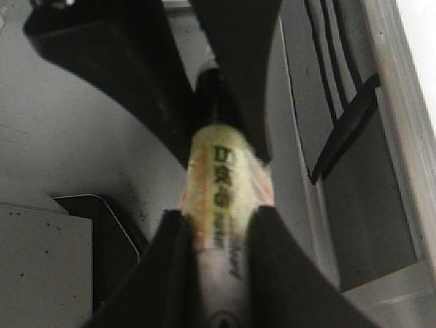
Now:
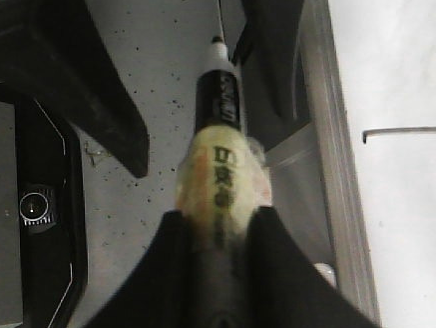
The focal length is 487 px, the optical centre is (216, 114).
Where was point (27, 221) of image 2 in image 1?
out of view
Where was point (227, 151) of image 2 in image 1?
moved
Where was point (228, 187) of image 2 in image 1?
moved
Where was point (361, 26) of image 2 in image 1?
out of view
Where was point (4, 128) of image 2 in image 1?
[82, 244]
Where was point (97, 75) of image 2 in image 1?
moved
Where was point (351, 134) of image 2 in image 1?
out of view
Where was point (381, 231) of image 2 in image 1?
out of view
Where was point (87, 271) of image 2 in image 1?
out of view
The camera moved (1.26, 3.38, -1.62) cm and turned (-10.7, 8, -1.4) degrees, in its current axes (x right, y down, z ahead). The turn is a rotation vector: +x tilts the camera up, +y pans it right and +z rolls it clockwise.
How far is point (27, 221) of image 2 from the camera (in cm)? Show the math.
Same point in image 1: out of view, so can't triangulate
Depth by eye ≈ 84.1 cm
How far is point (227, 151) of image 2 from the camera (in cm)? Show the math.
Same point in image 1: it moved, so can't triangulate
Depth by eye ≈ 12.5 cm
